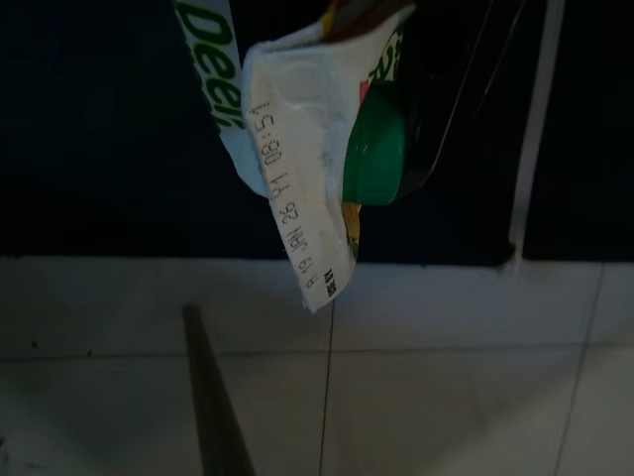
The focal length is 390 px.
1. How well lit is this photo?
Poorly lit, very dark
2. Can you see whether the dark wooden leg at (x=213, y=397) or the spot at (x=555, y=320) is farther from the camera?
The spot at (x=555, y=320).
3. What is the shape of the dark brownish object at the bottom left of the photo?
Long, thin and tapered
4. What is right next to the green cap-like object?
A white package with a date printed on it is next to it.
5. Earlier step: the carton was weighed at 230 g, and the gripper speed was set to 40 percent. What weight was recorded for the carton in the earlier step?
230 g
